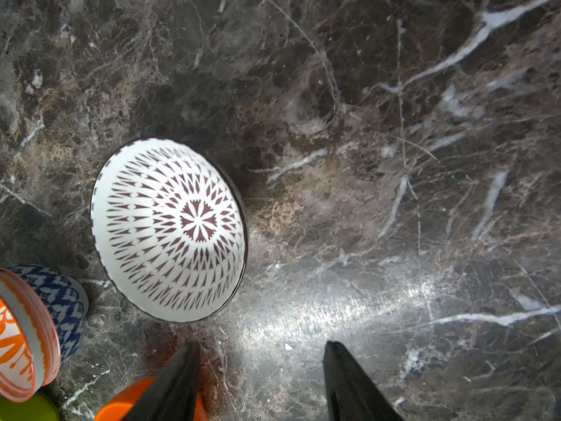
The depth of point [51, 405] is 286 millimeters.
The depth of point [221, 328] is 220 millimeters.
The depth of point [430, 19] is 153 millimeters.
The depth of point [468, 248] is 171 millimeters.
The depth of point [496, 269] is 171 millimeters.
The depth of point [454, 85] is 156 millimeters.
